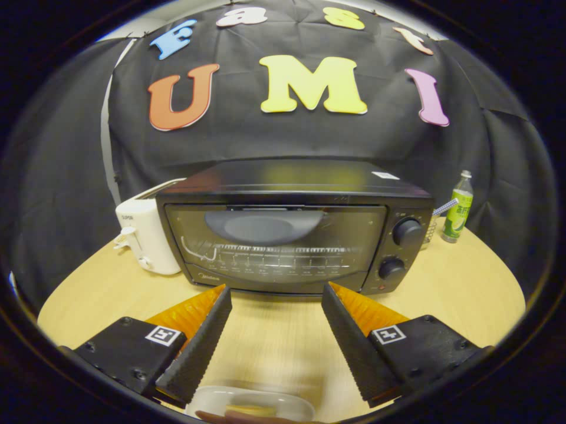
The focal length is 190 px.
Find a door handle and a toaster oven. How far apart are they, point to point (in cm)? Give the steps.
Door handle: at (265, 225), depth ≈ 17.5 cm
Toaster oven: at (297, 227), depth ≈ 17.1 cm
Difference in the image plane ≈ 2.9 cm
Depth difference = 17.5 − 17.1 = 0.4 cm
Total distance = √(difference in the image plane² + depth difference²) = √(2.9² + 0.4²) = 2.9 cm
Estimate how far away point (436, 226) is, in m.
0.420
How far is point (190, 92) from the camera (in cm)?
49.0
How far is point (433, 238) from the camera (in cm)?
37.4
